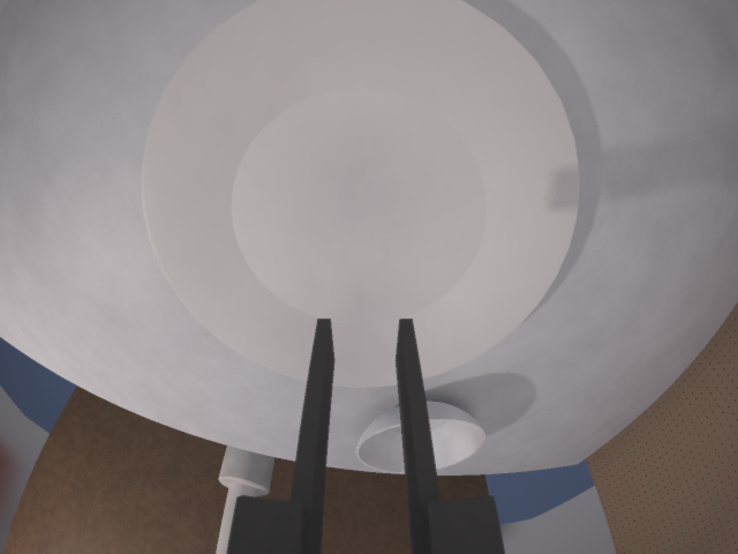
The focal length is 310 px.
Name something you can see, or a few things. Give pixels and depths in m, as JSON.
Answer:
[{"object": "plate", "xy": [360, 184], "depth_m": 0.165}, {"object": "bowl", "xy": [444, 435], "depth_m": 0.307}]

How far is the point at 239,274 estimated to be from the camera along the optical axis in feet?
0.635

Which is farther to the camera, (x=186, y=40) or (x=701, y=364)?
(x=701, y=364)

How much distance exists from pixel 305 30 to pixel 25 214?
0.992 feet

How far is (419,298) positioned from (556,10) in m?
0.204

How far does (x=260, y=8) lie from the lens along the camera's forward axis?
0.325 feet

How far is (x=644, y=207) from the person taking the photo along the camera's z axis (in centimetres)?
16.9

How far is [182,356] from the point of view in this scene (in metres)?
0.252

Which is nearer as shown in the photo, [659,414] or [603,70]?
[603,70]

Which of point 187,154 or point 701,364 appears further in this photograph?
point 701,364

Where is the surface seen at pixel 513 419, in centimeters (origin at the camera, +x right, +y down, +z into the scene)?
(17.2, 17.0, 31.9)

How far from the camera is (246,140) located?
0.148m

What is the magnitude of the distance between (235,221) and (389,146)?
0.100 meters

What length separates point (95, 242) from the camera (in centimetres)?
18.3

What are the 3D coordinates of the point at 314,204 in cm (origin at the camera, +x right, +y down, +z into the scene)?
(-3.1, -4.1, 17.1)

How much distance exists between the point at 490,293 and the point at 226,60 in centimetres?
20.7

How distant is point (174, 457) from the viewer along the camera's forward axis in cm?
55.4

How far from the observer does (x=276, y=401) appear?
0.285m
